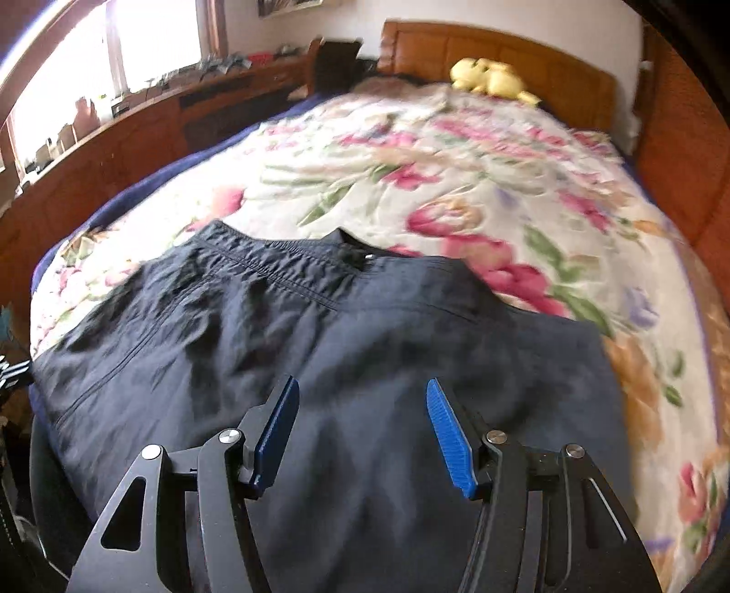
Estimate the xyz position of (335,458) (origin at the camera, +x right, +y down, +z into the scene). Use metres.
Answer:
(-0.019, 0.097, 0.166)

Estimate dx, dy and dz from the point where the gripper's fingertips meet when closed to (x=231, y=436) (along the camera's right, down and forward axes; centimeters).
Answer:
(-3.9, -0.1, -6.1)

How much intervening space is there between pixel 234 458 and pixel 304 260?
24.5 cm

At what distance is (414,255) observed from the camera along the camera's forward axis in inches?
13.45

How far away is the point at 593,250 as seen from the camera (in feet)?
1.17

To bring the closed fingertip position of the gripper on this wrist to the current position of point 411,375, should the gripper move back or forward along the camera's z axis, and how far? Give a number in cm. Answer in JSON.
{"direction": "forward", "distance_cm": 7.0}

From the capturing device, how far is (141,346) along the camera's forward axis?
216mm

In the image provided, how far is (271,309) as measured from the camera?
9.85 inches

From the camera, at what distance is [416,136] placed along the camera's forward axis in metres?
0.67

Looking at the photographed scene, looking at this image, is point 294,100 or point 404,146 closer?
point 404,146

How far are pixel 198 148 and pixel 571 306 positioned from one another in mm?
1449

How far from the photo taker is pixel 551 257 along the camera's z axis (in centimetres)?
34.3

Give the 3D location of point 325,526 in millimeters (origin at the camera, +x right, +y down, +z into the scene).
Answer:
(-24, 134, 137)

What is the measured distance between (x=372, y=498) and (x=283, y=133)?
91.6 cm

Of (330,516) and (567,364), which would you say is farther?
(567,364)

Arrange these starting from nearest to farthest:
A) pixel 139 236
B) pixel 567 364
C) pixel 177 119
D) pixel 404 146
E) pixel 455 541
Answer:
pixel 455 541 → pixel 567 364 → pixel 139 236 → pixel 404 146 → pixel 177 119

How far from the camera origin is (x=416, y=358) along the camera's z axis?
206mm

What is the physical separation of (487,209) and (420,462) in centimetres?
39.0

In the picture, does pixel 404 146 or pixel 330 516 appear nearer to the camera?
pixel 330 516

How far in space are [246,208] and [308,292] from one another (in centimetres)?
27.0

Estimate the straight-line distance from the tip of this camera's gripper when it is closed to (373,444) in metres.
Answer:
0.07

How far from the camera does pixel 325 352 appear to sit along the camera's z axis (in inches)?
8.57

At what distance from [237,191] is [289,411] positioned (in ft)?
1.69

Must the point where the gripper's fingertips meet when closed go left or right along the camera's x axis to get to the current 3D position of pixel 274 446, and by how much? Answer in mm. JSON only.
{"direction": "left", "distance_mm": 29}

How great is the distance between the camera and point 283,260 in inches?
11.48

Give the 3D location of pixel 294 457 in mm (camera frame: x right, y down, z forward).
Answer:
(-47, 97, 166)

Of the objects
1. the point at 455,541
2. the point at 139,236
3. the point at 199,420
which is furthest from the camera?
the point at 139,236
